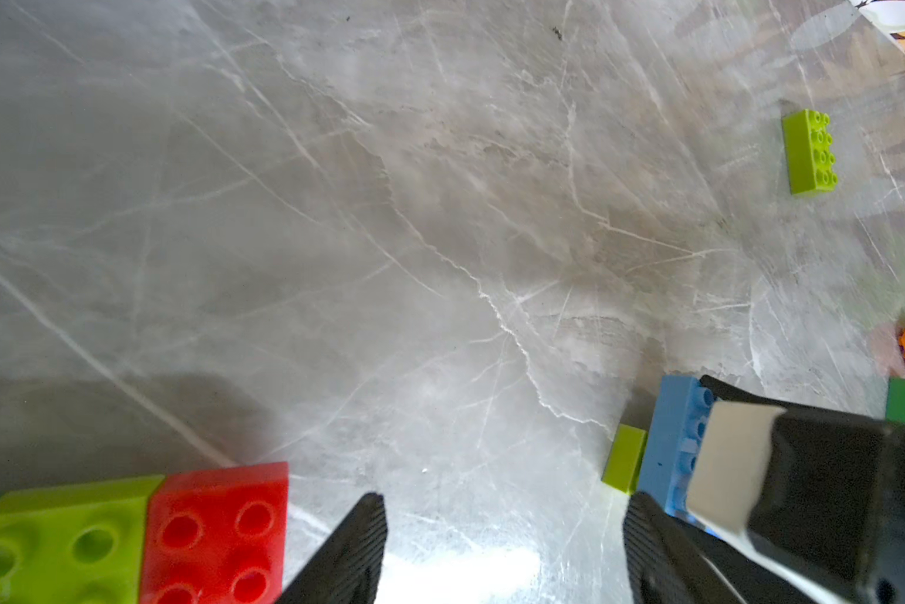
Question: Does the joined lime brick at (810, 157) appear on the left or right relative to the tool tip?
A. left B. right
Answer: B

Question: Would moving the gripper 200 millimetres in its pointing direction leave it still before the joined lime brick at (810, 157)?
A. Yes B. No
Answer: A

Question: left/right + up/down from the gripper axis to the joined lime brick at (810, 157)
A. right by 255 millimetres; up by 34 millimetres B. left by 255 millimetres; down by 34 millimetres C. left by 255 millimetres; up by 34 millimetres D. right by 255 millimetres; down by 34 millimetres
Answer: A

